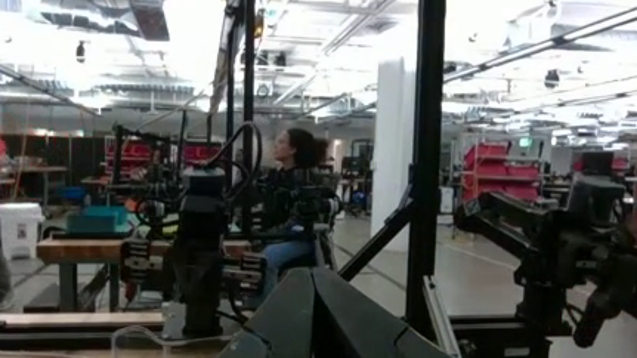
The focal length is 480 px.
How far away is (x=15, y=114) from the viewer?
17.003 feet

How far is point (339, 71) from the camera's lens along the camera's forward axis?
569.1 cm

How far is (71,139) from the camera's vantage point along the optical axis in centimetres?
524.0

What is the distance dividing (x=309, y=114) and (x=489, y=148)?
2.19m

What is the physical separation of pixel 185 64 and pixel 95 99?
1122 millimetres

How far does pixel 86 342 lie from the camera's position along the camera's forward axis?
706 mm

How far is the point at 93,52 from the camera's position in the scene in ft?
17.24

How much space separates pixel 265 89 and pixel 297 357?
5.65m

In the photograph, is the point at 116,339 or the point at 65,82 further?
the point at 65,82

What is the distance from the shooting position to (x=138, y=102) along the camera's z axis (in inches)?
215.28

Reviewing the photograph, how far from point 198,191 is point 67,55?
5489 mm

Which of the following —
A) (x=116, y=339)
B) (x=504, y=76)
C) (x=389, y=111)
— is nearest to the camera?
(x=116, y=339)

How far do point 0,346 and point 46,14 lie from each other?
4720 mm

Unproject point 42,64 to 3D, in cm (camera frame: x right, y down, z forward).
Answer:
(-311.7, -129.8, 516.3)

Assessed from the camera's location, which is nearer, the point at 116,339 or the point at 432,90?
the point at 116,339

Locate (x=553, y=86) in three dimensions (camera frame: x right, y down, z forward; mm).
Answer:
(2583, -1013, 5645)

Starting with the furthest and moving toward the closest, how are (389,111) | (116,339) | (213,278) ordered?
1. (389,111)
2. (116,339)
3. (213,278)

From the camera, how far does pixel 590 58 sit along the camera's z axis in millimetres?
5636

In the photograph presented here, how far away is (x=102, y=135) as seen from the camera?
5350mm

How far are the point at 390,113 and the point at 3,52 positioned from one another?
4.33m

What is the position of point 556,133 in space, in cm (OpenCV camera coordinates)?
(277.7, -51.9, 596.3)

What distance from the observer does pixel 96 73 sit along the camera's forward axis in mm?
5300

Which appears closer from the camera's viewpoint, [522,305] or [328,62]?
[522,305]
